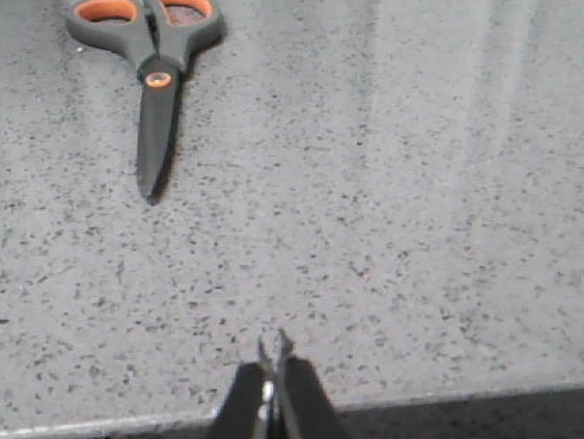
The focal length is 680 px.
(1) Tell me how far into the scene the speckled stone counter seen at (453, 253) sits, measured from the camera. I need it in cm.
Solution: approx. 21.4 cm
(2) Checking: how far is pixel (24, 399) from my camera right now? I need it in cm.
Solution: approx. 16.8 cm
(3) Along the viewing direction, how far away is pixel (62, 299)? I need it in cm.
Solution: approx. 19.7 cm
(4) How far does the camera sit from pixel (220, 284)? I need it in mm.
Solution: approx. 202 mm
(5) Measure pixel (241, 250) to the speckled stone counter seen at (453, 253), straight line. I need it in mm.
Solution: approx. 66 mm
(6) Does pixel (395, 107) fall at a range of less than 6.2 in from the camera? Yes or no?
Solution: no
